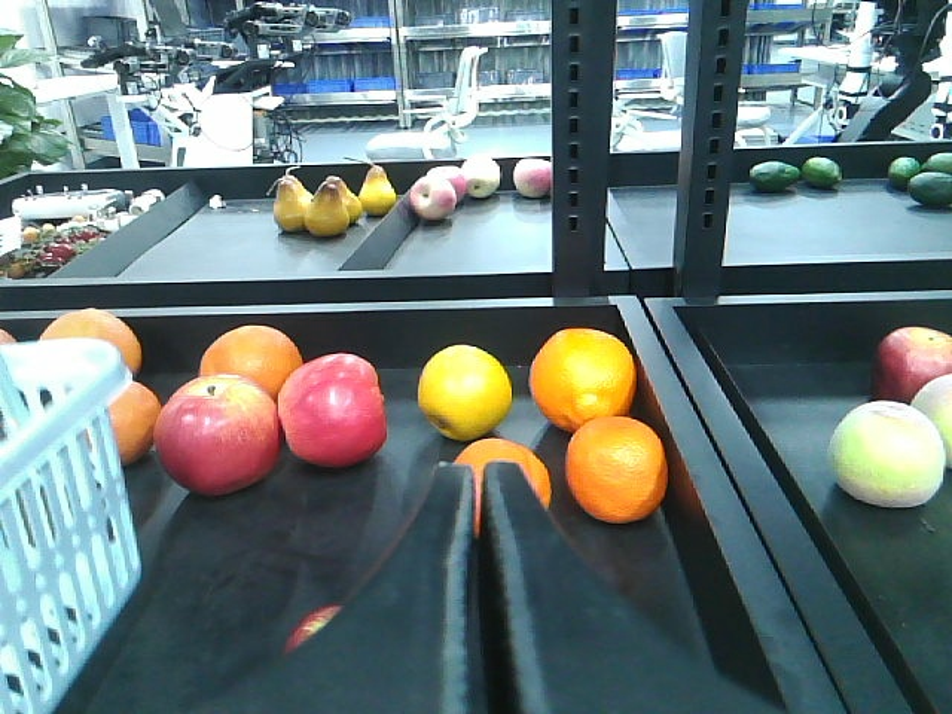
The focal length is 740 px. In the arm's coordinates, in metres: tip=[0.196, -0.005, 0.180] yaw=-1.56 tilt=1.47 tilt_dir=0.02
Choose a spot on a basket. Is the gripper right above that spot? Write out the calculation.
Basket: pixel (70, 565)
Spot straight below the gripper: below the picture
Offset right in the picture ≈ -0.198 m
Offset up in the picture ≈ 0.190 m
Picture right, in the arm's axes = (cos(yaw), sin(yaw)) = (cos(-1.56), sin(-1.56)) = (0.011, -1.000)
Picture up, in the arm's axes = (-sin(yaw), cos(yaw)) = (1.000, 0.011)
Move = offset right × picture right + offset up × picture up = -0.198 × (0.011, -1.000) + 0.190 × (1.000, 0.011) = (0.188, 0.200) m
Target = tip + move = (0.196, -0.005) + (0.188, 0.200) = (0.384, 0.195) m
Length of the move = √(0.188² + 0.200²) = 0.274 m
Lined up (within 0.02 m)? 0.274 ≥ 0.02, so no
